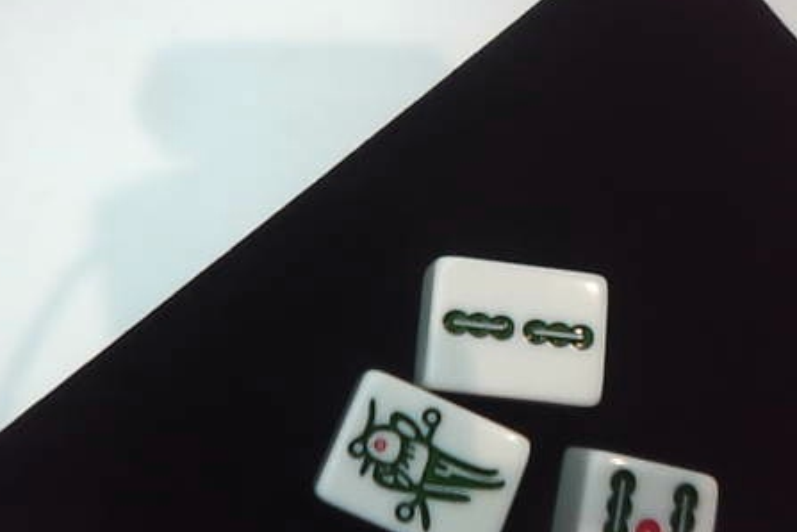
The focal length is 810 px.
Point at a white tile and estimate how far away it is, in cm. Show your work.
Position in the image: (427, 470)
Edge pixels: (340, 430), (509, 506)
Apparent size = √((509 - 340)² + (506 - 430)²) = 185 px
Actual size ≈ 4.3 cm
Depth = focal length · actual size / apparent size = 810 · 4.3 / 185 = 18.8 cm
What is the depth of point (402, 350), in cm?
21.6
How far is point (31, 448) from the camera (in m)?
0.202
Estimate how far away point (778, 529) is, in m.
0.216
